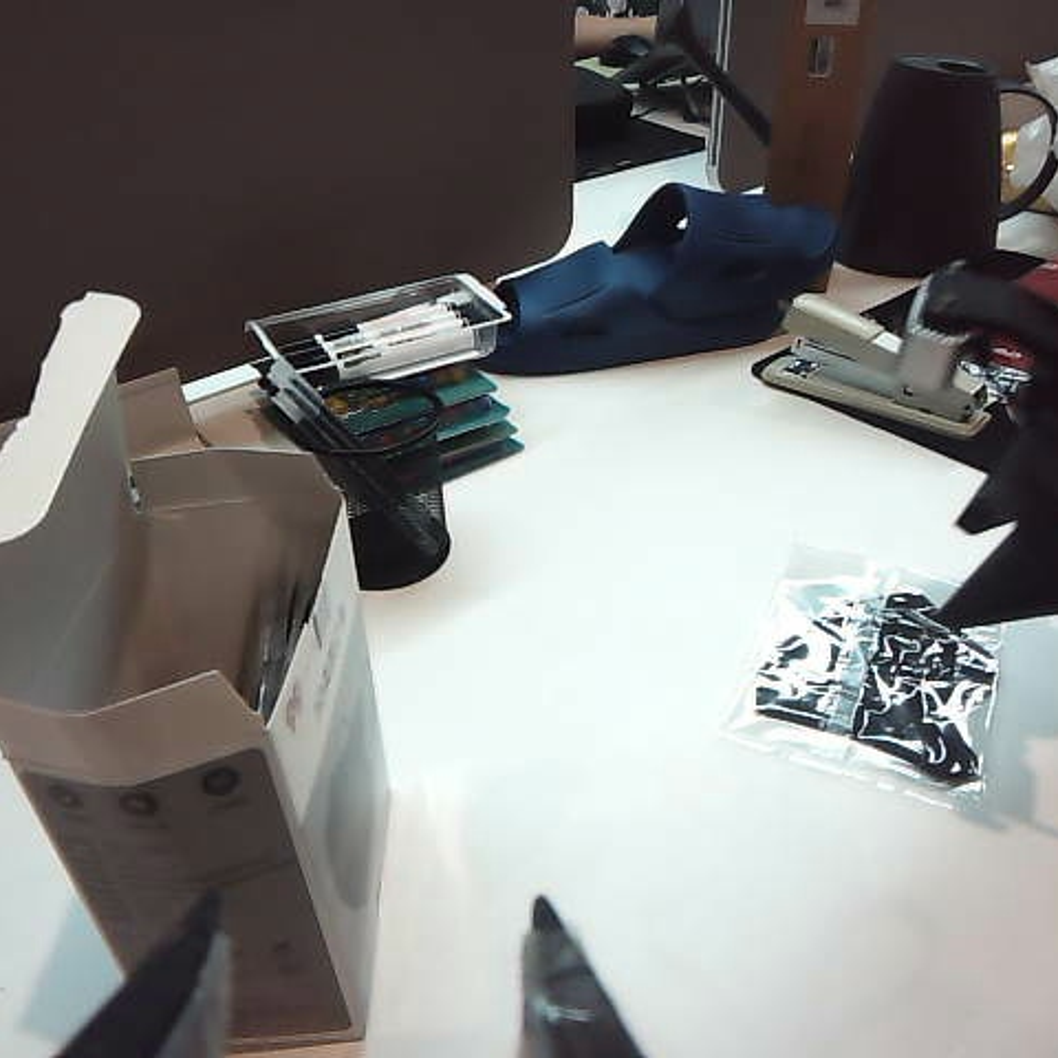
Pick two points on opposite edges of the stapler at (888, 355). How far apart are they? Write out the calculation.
Real size ≈ 14.0 cm
Endpoints: (785, 327), (982, 382)
Apparent size = √((982 - 785)² + (382 - 327)²) = 205 px
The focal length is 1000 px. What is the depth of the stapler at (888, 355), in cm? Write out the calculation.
Distance = focal length × real size / apparent size = 1000 × 14.0 / 205 = 68.3 cm
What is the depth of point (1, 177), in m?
0.648
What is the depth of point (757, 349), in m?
0.828
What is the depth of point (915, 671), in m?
0.521
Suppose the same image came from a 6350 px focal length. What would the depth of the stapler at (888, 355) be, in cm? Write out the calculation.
Distance = focal length × real size / apparent size = 6350 × 14.0 / 205 = 433.7 cm
